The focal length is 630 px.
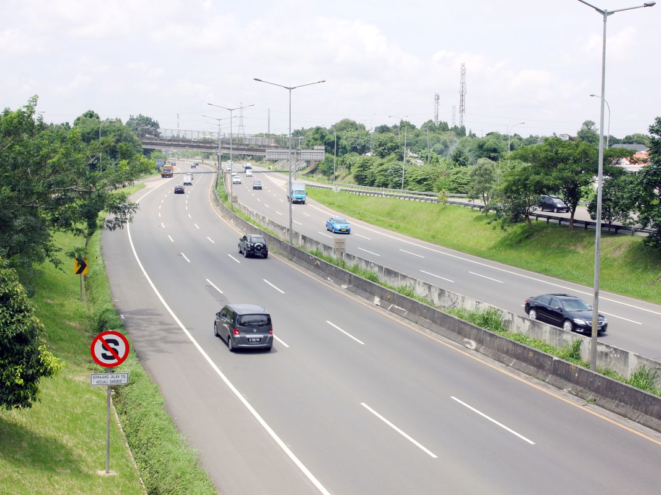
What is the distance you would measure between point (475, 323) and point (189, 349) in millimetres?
10391

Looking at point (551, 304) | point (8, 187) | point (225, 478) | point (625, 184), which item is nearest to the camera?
point (225, 478)

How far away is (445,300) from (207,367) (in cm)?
1100

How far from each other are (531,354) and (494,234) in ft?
119

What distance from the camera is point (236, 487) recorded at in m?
12.2

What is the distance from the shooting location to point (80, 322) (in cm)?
2500

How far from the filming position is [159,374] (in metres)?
19.2

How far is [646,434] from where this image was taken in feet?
49.3

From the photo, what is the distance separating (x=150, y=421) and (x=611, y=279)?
3289cm

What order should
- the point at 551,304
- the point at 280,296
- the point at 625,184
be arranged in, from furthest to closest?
the point at 625,184 → the point at 280,296 → the point at 551,304

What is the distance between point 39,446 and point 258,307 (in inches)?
419

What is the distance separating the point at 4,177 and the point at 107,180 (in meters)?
4.66

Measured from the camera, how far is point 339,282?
111 ft

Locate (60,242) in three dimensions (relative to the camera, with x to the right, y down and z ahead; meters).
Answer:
(-18.87, -0.37, 44.44)

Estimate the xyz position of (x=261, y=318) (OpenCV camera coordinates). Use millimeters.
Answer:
(-2350, 2451, 21595)

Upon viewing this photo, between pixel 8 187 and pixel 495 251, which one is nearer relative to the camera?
pixel 8 187

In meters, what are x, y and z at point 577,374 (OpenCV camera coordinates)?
(7.08, 3.63, 17.85)

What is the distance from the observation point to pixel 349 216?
6878 centimetres

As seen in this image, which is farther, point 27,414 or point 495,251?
point 495,251

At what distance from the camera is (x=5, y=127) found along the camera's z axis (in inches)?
839

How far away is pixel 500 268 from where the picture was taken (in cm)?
4130

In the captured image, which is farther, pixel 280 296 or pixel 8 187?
pixel 280 296

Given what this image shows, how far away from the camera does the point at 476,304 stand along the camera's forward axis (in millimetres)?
24478
